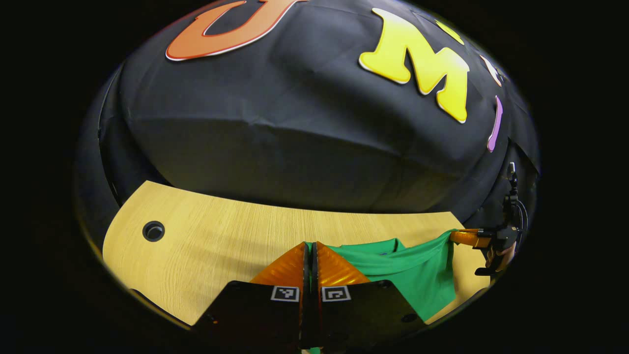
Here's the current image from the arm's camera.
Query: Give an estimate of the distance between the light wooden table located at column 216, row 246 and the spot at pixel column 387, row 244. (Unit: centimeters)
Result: approx. 32.7 centimeters
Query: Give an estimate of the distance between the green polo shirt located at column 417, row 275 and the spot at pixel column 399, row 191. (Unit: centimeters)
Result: approx. 24.0 centimeters
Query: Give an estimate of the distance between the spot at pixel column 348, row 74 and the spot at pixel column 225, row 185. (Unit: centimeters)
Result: approx. 33.6 centimeters
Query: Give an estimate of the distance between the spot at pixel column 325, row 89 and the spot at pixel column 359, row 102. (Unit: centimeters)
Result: approx. 6.4 centimeters
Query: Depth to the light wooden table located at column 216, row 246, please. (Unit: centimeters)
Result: approx. 19.7 centimeters
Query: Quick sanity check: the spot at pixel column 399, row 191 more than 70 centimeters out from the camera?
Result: no
